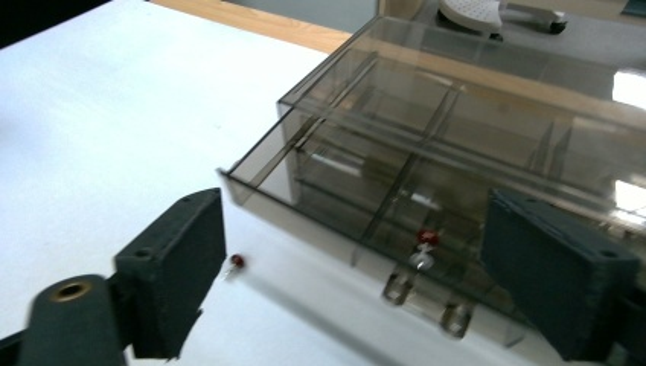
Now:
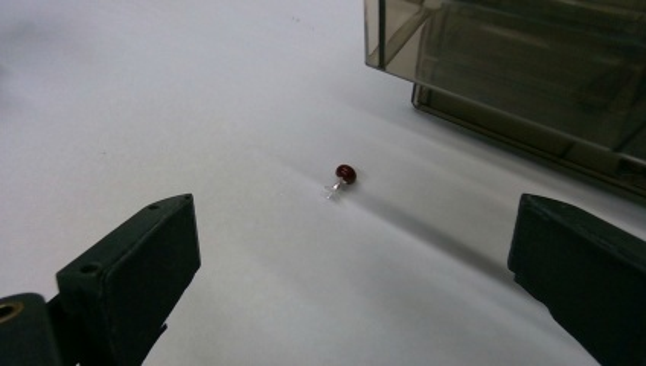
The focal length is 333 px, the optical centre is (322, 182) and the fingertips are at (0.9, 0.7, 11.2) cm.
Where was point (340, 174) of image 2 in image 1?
[233, 262]
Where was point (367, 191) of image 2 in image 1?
[254, 272]
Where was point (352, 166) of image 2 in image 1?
[241, 256]
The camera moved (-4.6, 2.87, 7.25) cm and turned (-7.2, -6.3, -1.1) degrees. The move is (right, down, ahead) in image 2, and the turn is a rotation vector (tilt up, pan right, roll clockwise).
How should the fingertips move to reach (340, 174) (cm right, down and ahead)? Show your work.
Match in image 1: (233, 262)
Lens distortion: small
Without the rotation = (233, 262) rotated by (7.2, 6.3, 1.1) degrees = (272, 216)
Shift in x = 272 − 340 = -68 px
Pixels from centre = 272 − 322 = -50 px
Depth = (focal length × move right − pixels from centre × move ahead) ÷ shift = (333 × (-4.6) − (-50) × 7.25) ÷ (-68) = (-1531.8 − (-362.5)) ÷ (-68) = -1169.3 ÷ (-68) = 17.2 cm
Right of the camera = (x − centre x) × depth ÷ focal length = (340 − 322) × 17.2 ÷ 333 = 0.9 cm
Down from the camera = (y − centre y) × depth ÷ focal length = (174 − 182) × 17.2 ÷ 333 = -0.4 cm
From the fingertips = (right, down, depth) − fingertips = (0.9, -0.4, 17.2) − (0.9, 0.7, 11.2) = (0.0, -1.1, 6.0) cm
Between the fingers? no
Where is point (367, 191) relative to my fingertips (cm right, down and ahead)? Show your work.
Match in image 1: (254, 272)
Lens distortion: small
Without the rotation = (254, 272) rotated by (7.2, 6.3, 1.1) degrees = (291, 226)
Shift in x = 291 − 367 = -76 px
Pixels from centre = 291 − 322 = -31 px
Depth = (focal length × move right − pixels from centre × move ahead) ÷ shift = (333 × (-4.6) − (-31) × 7.25) ÷ (-76) = (-1531.8 − (-224.75)) ÷ (-76) = -1307.05 ÷ (-76) = 17.2 cm
Right of the camera = (x − centre x) × depth ÷ focal length = (367 − 322) × 17.2 ÷ 333 = 2.3 cm
Down from the camera = (y − centre y) × depth ÷ focal length = (191 − 182) × 17.2 ÷ 333 = 0.5 cm
From the fingertips = (right, down, depth) − fingertips = (2.3, 0.5, 17.2) − (0.9, 0.7, 11.2) = (1.4, -0.2, 6.0) cm
Between the fingers? no
